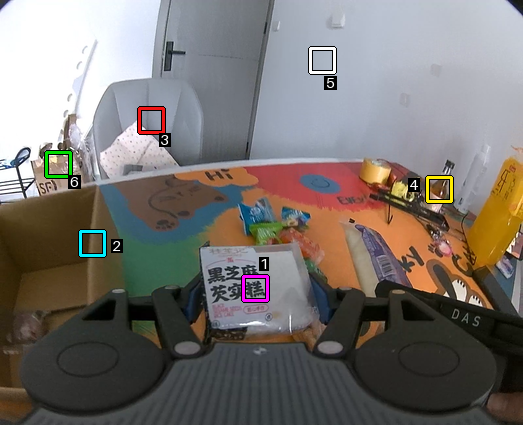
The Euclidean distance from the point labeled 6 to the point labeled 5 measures 175.7 centimeters.
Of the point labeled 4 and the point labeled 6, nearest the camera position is the point labeled 4.
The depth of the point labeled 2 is 14.7 centimeters.
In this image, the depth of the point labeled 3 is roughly 89.6 centimeters.
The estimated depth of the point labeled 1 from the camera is 11.4 centimeters.
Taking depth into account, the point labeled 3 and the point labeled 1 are 100.9 centimeters apart.
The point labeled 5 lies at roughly 113.7 centimeters from the camera.
